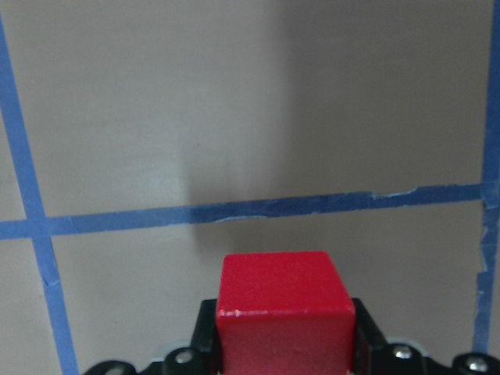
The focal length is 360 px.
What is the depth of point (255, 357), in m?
0.131
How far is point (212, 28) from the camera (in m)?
0.170
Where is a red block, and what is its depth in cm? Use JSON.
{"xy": [285, 318], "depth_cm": 12.7}
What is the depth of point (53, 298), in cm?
20.0
